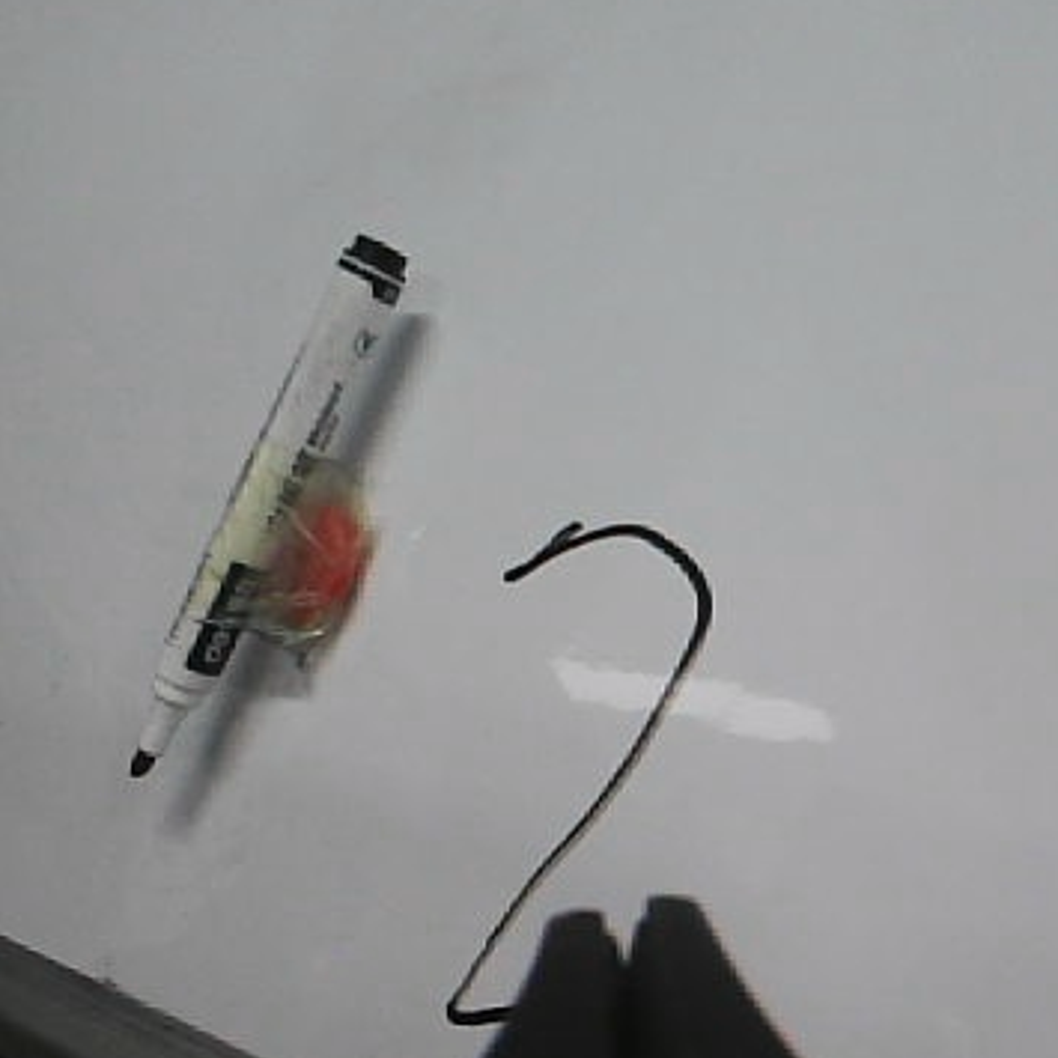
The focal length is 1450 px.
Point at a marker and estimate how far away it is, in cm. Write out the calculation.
Pixel: (308, 418)
Endpoints: (154, 762), (392, 251)
Span in the image = sqrt((392 - 154)^2 + (762 - 251)^2) = 564 px
True span: about 13.7 cm
Depth = focal length * true span / span in the image = 1450 * 13.7 / 564 = 35.2 cm
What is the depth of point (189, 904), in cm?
36.5
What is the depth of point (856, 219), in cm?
29.4
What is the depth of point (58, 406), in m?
0.441
